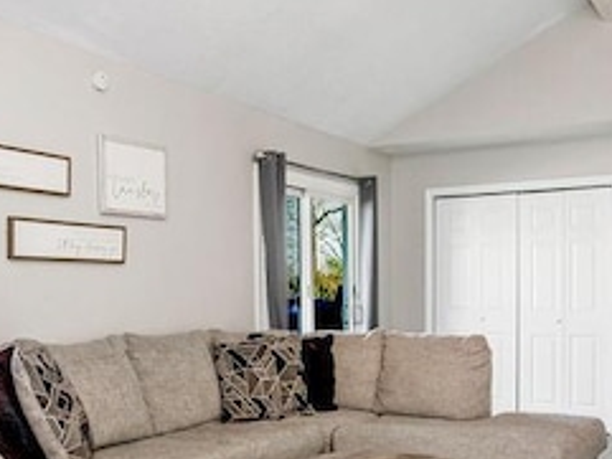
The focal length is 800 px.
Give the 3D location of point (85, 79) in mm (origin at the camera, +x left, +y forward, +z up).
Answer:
(1164, 4194, 774)

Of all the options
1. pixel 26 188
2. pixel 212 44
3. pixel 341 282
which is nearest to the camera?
pixel 26 188

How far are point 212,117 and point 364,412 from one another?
205 centimetres

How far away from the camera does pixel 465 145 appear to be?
22.1ft

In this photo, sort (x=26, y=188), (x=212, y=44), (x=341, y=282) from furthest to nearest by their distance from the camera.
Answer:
1. (x=341, y=282)
2. (x=212, y=44)
3. (x=26, y=188)

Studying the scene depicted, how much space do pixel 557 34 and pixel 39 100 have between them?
3879 mm

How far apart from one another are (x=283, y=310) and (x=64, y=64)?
7.35 ft

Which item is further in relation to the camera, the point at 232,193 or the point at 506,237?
the point at 506,237

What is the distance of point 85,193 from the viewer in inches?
164

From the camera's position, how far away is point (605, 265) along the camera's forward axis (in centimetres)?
642

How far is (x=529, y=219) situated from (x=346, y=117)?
1827mm

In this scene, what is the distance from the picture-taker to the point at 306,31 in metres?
4.86

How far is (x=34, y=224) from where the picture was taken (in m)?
3.82

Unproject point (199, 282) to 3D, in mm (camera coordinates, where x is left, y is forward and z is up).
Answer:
(672, 4919, -339)

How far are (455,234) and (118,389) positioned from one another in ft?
13.4

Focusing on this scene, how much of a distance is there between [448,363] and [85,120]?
233cm

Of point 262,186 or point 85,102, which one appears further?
point 262,186

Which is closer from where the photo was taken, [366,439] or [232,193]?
[366,439]

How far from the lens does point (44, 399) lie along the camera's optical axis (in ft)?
9.70

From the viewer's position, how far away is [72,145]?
409 cm

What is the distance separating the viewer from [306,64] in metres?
5.20

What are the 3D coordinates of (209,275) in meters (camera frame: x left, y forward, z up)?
(0.62, 5.01, -0.30)

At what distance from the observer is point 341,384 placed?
460cm
